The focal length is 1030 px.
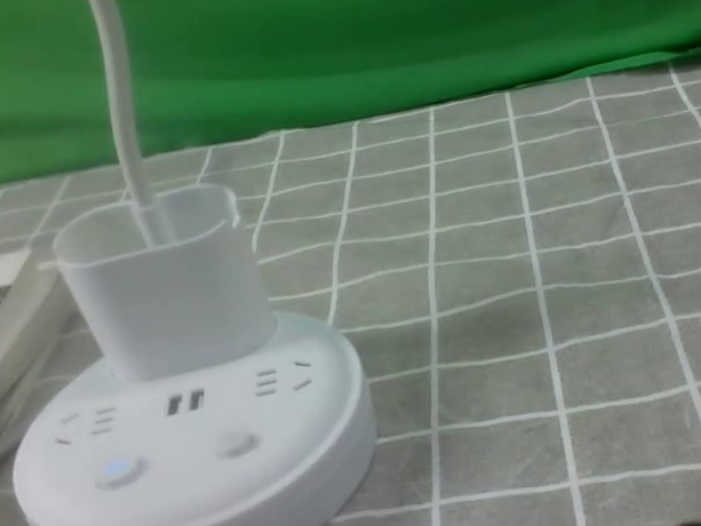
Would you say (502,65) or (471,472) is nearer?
(471,472)

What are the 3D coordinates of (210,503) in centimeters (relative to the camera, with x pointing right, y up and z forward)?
(-4.6, -8.0, 34.6)

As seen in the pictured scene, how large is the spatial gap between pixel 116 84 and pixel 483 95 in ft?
1.061

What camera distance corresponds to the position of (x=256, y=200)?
610mm

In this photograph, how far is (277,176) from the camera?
0.629m

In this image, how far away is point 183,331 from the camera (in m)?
0.405

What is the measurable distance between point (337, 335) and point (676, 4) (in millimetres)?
349

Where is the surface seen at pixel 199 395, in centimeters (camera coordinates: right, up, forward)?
(-5.7, -5.0, 39.7)

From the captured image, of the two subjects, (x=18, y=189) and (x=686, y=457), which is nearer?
(x=686, y=457)

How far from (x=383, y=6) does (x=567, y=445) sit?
0.369 meters

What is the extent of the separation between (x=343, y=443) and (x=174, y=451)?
60mm

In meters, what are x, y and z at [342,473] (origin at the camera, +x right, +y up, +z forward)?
(-0.003, -0.075, 0.366)

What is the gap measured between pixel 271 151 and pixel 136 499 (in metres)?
0.347

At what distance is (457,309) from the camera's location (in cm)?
46.1

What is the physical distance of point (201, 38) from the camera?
26.87 inches

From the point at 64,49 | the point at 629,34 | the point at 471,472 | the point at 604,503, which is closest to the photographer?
the point at 604,503

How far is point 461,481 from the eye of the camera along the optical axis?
0.367 meters

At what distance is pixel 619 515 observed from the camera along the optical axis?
33.4cm

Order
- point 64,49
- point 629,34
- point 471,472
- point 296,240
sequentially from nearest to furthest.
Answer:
point 471,472, point 296,240, point 629,34, point 64,49

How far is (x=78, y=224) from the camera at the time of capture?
0.410m

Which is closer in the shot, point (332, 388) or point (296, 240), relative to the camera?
point (332, 388)

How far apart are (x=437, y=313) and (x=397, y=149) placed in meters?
0.186

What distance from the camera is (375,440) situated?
39.3cm
